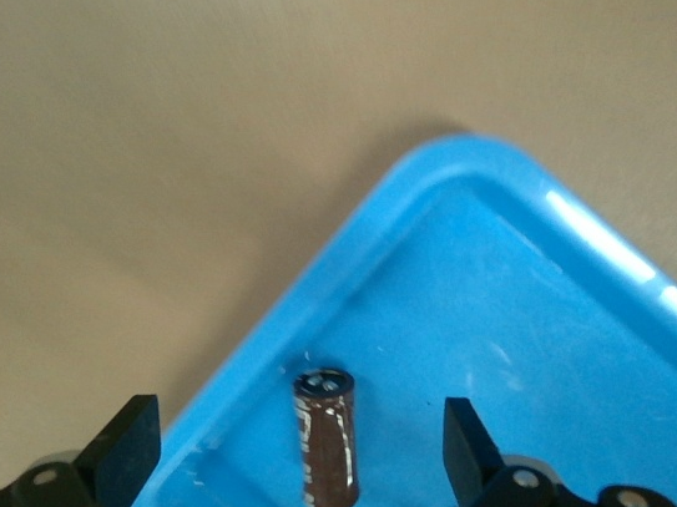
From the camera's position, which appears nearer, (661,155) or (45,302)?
(661,155)

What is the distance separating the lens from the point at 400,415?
0.789ft

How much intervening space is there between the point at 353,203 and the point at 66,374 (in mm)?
188

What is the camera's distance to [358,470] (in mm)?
252

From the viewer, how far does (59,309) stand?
258 millimetres

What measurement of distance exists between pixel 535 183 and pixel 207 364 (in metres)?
0.180

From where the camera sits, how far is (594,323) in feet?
0.708

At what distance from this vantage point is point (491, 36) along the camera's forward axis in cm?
19.6

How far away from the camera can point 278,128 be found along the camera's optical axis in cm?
21.7

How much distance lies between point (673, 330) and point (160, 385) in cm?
23.9

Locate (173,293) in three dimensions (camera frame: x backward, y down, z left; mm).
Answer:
(-245, 20, 84)

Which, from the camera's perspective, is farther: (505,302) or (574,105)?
(505,302)

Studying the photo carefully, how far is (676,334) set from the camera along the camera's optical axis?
0.186m

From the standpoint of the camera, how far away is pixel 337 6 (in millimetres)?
201

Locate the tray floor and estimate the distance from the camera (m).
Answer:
[529,346], 0.223 m

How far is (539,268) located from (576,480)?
0.355 ft

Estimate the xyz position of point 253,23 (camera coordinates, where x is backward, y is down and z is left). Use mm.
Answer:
(-207, -101, 37)

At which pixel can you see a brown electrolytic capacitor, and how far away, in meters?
(329,442), 0.218 meters

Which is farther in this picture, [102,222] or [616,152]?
[102,222]
